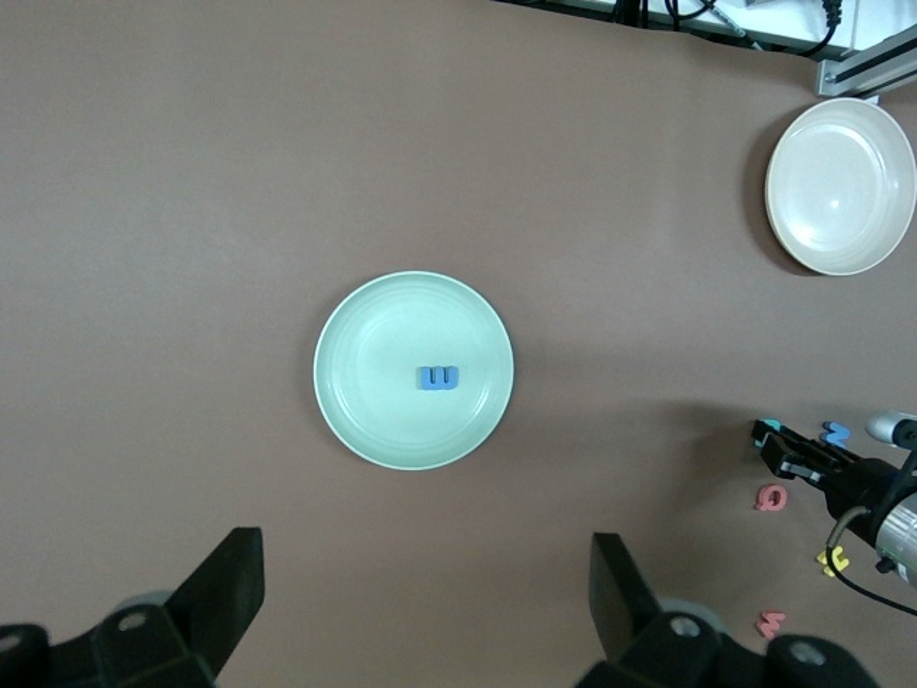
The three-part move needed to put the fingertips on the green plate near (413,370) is 1.6 inches left, 0.2 inches up and 16.1 inches forward.
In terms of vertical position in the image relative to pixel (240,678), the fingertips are further up.
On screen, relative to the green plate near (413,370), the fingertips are lower.
